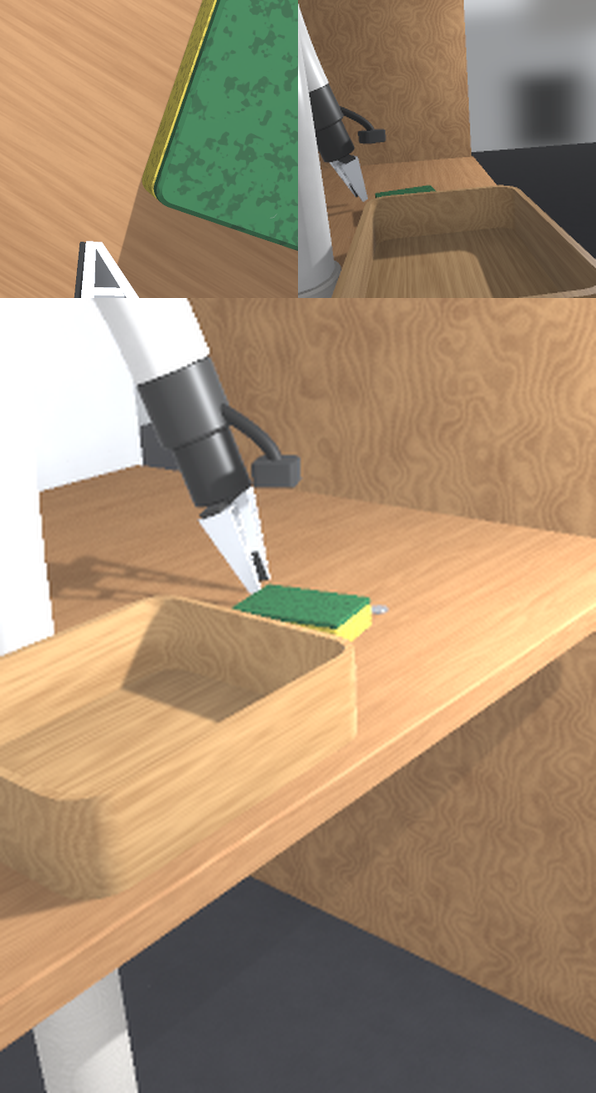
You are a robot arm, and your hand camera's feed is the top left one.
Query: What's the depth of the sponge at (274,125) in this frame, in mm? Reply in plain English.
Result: That's 96 millimeters.
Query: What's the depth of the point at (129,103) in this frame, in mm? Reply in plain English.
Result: That's 121 millimeters.
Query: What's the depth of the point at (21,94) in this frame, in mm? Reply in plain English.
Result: That's 117 millimeters.
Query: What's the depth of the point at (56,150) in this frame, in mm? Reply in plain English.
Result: That's 118 millimeters.
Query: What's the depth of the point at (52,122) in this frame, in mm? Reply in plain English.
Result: That's 118 millimeters.
